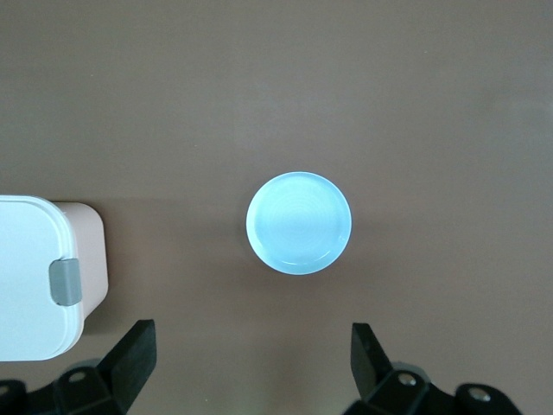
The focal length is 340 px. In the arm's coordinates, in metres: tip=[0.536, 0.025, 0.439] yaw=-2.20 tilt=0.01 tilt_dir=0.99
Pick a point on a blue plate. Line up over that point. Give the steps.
Blue plate: pixel (298, 220)
Going straight down, the gripper lands at: (272, 213)
Gap right in the picture ~ 0.047 m
Gap up in the picture ~ -0.013 m
Picture right, in the arm's axes = (cos(yaw), sin(yaw)) = (cos(-2.20), sin(-2.20)) = (-0.589, -0.808)
Picture up, in the arm's axes = (-sin(yaw), cos(yaw)) = (0.808, -0.589)
Move = gap right * picture right + gap up * picture up = 0.047 * (-0.589, -0.808) + (-0.013) * (0.808, -0.589) = (-0.038, -0.030) m
New position = tip + move = (0.536, 0.025) + (-0.038, -0.030) = (0.498, -0.005) m
Distance to move = sqrt((-0.038)**2 + (-0.030)**2) = 0.048 m
Lined up to begin with (within 0.02 m)? 0.048 >= 0.02, so no
